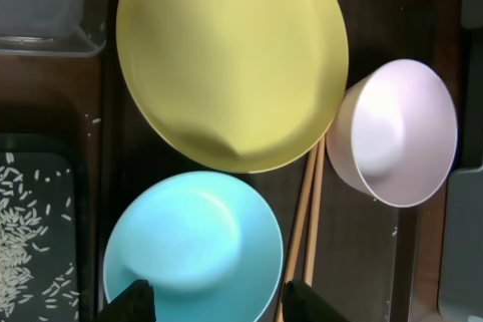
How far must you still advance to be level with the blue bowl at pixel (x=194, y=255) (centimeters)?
Around 13.0cm to go.
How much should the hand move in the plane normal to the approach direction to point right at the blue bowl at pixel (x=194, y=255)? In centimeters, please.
You'd move 1.6cm left and 9.0cm down.
